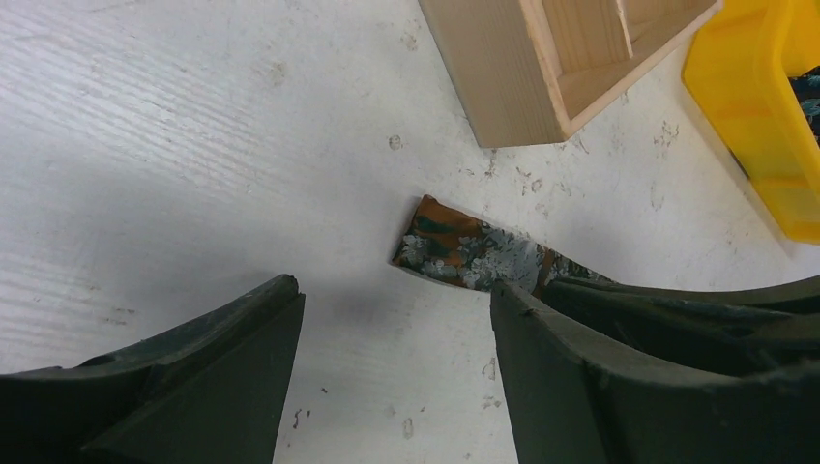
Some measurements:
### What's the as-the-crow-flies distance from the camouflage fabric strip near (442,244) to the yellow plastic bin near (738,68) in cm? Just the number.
26.3

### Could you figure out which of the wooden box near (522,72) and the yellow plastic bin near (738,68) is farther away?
yellow plastic bin

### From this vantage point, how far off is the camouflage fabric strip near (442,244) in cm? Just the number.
19.7

